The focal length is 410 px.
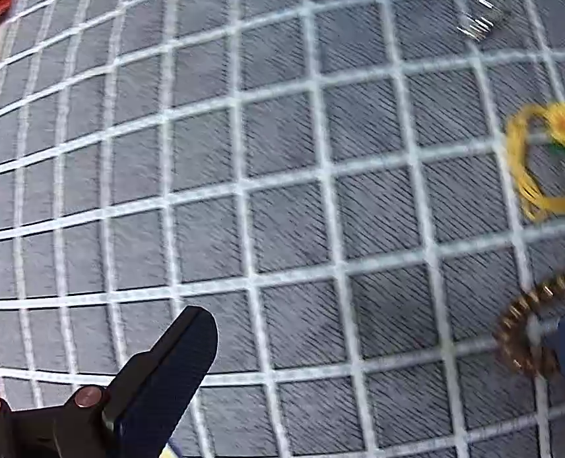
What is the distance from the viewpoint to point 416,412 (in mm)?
158

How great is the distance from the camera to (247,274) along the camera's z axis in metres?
0.18

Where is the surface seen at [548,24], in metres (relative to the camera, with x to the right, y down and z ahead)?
(0.133, -0.107, 0.157)

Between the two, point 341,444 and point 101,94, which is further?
point 101,94

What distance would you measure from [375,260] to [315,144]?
58mm

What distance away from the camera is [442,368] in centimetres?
15.7

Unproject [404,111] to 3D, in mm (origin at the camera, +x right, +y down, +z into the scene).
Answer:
(54, -53, 171)

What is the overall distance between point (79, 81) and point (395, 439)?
25.9 centimetres

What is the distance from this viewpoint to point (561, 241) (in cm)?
14.8

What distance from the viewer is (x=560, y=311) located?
0.15 metres

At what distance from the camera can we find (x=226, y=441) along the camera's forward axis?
17.7cm

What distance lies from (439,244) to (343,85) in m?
0.09

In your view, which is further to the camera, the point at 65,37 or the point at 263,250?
the point at 65,37

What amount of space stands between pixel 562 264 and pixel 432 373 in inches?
2.98

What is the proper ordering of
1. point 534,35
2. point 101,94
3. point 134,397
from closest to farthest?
point 134,397 → point 534,35 → point 101,94

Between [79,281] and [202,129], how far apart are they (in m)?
0.11

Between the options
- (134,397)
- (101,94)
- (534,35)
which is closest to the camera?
(134,397)

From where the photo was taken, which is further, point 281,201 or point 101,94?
point 101,94

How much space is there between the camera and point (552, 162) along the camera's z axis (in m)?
0.15

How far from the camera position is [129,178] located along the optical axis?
202 mm

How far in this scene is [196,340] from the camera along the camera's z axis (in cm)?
10.2

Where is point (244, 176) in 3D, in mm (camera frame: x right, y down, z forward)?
(-18, -23, 187)

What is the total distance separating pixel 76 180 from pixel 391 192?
17.1 cm
